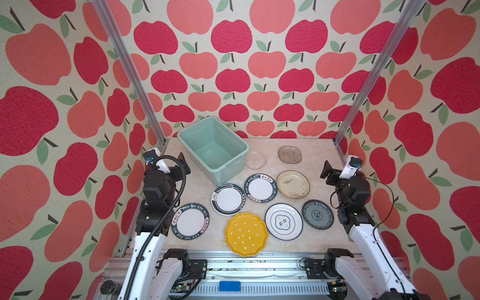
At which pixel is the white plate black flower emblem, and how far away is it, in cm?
(283, 221), 87.8 cm
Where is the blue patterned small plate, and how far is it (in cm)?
(317, 214), 90.1 cm
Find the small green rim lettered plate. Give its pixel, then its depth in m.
(259, 188), 1.012 m
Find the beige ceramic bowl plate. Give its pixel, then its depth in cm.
(291, 184), 101.4 cm
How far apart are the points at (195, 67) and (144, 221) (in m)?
0.76
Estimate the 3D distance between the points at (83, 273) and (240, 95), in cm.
101.6
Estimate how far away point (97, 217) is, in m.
0.71
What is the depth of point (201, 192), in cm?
98.5
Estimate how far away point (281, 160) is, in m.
1.11
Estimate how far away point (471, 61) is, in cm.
53.9
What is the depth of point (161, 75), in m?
0.94
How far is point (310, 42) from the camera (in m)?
0.84
